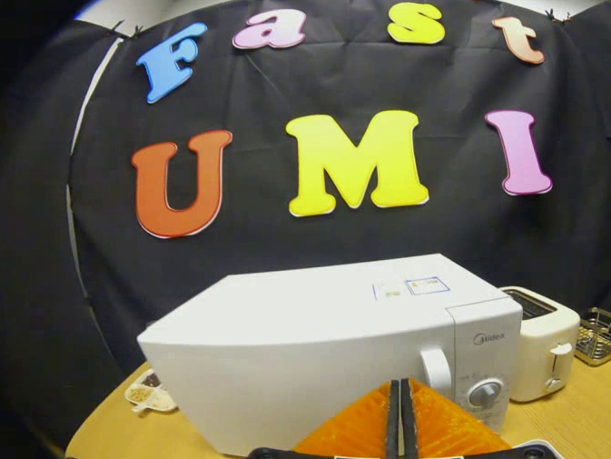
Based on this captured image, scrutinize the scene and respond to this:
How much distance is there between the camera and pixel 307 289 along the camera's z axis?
362mm

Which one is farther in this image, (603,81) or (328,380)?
(603,81)

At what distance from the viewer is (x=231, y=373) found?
0.239m

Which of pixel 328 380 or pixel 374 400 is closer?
pixel 374 400

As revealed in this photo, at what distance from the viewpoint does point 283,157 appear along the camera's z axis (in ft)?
2.332

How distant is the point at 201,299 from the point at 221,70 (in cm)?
72.1

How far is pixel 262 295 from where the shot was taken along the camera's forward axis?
1.188 ft

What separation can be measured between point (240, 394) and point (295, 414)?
2.34 inches

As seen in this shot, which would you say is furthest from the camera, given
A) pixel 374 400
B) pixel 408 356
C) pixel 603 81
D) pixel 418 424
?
pixel 603 81

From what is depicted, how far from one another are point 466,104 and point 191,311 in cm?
84.3

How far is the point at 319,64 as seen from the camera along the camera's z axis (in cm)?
70.2

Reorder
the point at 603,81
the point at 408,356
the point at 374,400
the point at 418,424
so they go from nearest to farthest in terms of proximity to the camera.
the point at 418,424
the point at 374,400
the point at 408,356
the point at 603,81

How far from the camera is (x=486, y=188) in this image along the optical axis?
25.29 inches

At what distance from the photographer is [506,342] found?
201mm

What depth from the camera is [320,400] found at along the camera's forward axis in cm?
22.9

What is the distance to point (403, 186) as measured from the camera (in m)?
0.685

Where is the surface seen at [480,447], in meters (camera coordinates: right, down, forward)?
(0.050, 0.083, 0.057)

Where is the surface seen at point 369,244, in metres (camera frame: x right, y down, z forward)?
(0.154, 0.042, 0.690)

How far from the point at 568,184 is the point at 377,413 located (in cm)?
90.9

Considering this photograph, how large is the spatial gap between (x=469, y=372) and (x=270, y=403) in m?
0.199

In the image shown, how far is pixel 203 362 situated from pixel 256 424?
99mm

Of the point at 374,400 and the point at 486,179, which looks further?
the point at 486,179

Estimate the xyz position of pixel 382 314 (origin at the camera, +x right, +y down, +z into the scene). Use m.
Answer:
(0.068, 0.088, 0.247)
